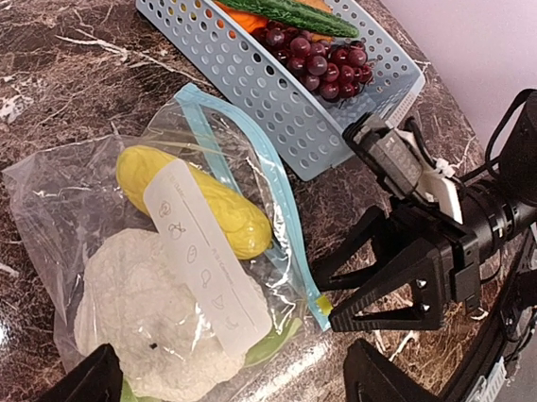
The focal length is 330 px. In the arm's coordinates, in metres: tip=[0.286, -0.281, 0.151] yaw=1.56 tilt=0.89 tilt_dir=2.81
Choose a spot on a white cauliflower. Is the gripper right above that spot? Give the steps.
White cauliflower: pixel (149, 316)
Spot straight below the gripper: (179, 345)
Offset right in the image ≈ -0.017 m
Offset up in the image ≈ 0.016 m
Image right, in the arm's axes = (cos(yaw), sin(yaw)) = (cos(1.56), sin(1.56)) = (0.011, 1.000)
Image up, in the arm's axes = (-sin(yaw), cos(yaw)) = (-1.000, 0.011)
Move = offset right × image right + offset up × image up = -0.017 × (0.011, 1.000) + 0.016 × (-1.000, 0.011) = (-0.016, -0.017) m
Goal = tip + move = (0.286, -0.281) + (-0.016, -0.017) = (0.270, -0.298) m
Length of the move = √((-0.016)² + (-0.017)²) = 0.023 m
Lined up (within 0.02 m)? 0.023 ≥ 0.02, so no
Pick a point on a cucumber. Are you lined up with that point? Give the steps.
Cucumber: pixel (263, 2)
Spot straight below the gripper: (179, 345)
Offset right in the image ≈ 0.051 m
Offset up in the image ≈ 0.267 m
Image right, in the arm's axes = (cos(yaw), sin(yaw)) = (cos(1.56), sin(1.56)) = (0.011, 1.000)
Image up, in the arm's axes = (-sin(yaw), cos(yaw)) = (-1.000, 0.011)
Move = offset right × image right + offset up × image up = 0.051 × (0.011, 1.000) + 0.267 × (-1.000, 0.011) = (-0.266, 0.054) m
Goal = tip + move = (0.286, -0.281) + (-0.266, 0.054) = (0.020, -0.227) m
Length of the move = √((-0.266)² + 0.054²) = 0.271 m
Lined up (within 0.02 m)? 0.271 ≥ 0.02, so no
